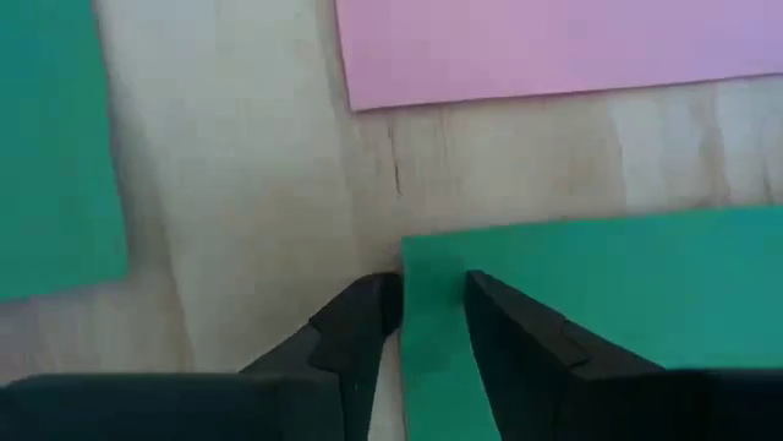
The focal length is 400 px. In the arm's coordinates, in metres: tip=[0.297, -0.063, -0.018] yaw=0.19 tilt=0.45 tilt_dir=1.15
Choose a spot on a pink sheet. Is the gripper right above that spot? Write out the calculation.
Pink sheet: pixel (433, 50)
Spot straight below the gripper: (428, 289)
Error right in the image ≈ -0.004 m
Error up in the image ≈ 0.059 m
Image right, in the arm's axes = (cos(yaw), sin(yaw)) = (cos(0.19), sin(0.19)) = (0.982, 0.189)
Image up, in the arm's axes = (-sin(yaw), cos(yaw)) = (-0.189, 0.982)
Move = error right × image right + error up × image up = -0.004 × (0.982, 0.189) + 0.059 × (-0.189, 0.982) = (-0.015, 0.057) m
Target = tip + move = (0.297, -0.063) + (-0.015, 0.057) = (0.282, -0.006) m
Length of the move = √((-0.015)² + 0.057²) = 0.059 m
Lined up (within 0.02 m)? 0.059 ≥ 0.02, so no
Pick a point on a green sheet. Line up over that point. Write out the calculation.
Green sheet: pixel (664, 281)
Spot straight below the gripper: (428, 289)
Error right in the image ≈ 0.067 m
Error up in the image ≈ 0.001 m
Image right, in the arm's axes = (cos(yaw), sin(yaw)) = (cos(0.19), sin(0.19)) = (0.982, 0.189)
Image up, in the arm's axes = (-sin(yaw), cos(yaw)) = (-0.189, 0.982)
Move = error right × image right + error up × image up = 0.067 × (0.982, 0.189) + 0.001 × (-0.189, 0.982) = (0.066, 0.014) m
Target = tip + move = (0.297, -0.063) + (0.066, 0.014) = (0.363, -0.049) m
Length of the move = √(0.066² + 0.014²) = 0.067 m
Lined up already (within 0.02 m)? 0.067 ≥ 0.02, so no
